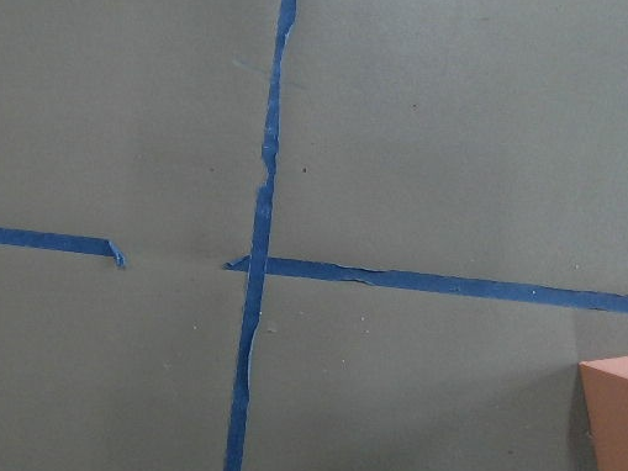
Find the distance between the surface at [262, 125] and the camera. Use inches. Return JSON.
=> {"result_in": 13.1}
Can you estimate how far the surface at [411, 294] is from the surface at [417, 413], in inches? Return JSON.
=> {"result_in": 2.6}
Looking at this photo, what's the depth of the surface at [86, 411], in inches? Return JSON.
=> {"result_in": 12.8}
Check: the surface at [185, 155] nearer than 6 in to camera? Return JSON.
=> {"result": false}
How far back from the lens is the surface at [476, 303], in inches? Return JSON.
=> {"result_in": 12.7}
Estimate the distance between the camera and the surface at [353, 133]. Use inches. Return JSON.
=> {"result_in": 13.1}
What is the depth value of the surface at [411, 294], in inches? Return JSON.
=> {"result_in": 12.8}
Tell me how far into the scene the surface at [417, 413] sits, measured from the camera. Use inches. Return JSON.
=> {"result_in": 12.6}
